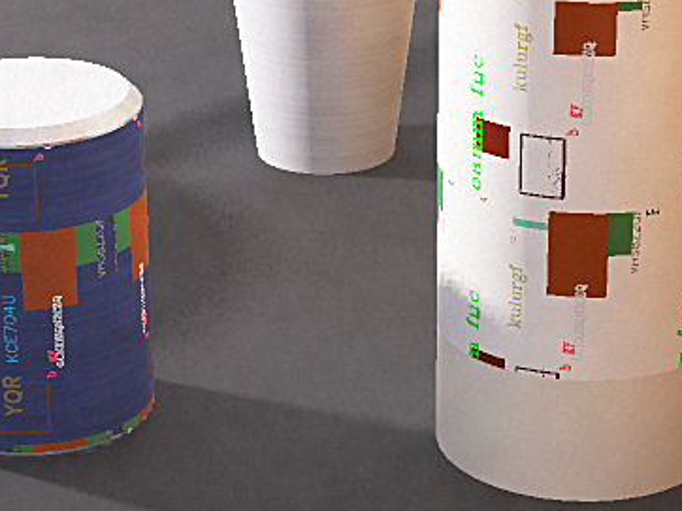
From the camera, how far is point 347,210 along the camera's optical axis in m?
0.95

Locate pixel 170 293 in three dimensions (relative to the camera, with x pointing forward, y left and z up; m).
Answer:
(0.873, 0.061, -0.014)

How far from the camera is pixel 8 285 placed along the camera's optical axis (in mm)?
727

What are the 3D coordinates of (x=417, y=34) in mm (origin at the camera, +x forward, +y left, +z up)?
(1150, -36, 104)

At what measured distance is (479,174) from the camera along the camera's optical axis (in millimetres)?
704

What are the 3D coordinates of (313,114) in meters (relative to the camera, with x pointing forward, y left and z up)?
(0.968, 0.011, 0.056)

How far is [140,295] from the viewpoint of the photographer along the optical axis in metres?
0.76

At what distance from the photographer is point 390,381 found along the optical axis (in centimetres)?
80.5

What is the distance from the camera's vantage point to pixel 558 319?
27.84 inches

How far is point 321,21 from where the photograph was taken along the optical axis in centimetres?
94.8

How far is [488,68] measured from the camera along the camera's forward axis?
2.262 feet

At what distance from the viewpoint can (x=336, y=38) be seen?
0.95 m
